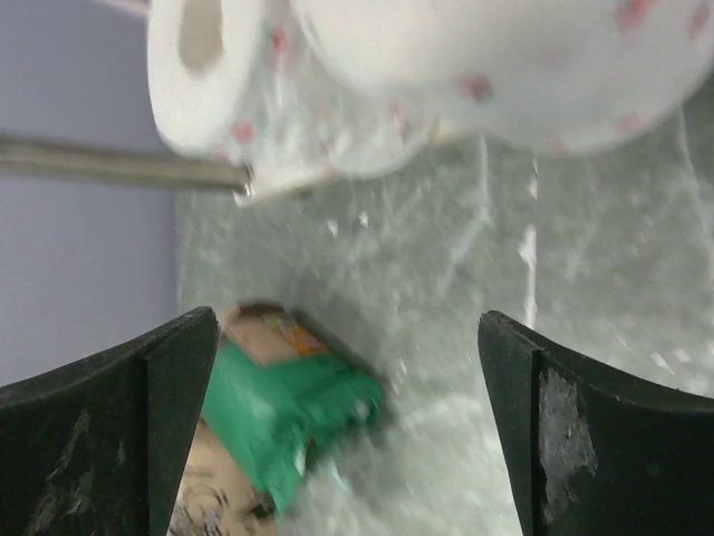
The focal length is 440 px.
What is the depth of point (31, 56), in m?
0.506
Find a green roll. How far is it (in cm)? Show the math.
Position in the image: (283, 401)
Opposite edges: (225, 445), (326, 347)
Apparent size = √((326 - 225)² + (445 - 347)²) = 141 px
Actual size ≈ 10.8 cm
Depth = focal length · actual size / apparent size = 440 · 10.8 / 141 = 33.7 cm
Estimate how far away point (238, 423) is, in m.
0.327
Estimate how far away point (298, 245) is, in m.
0.428
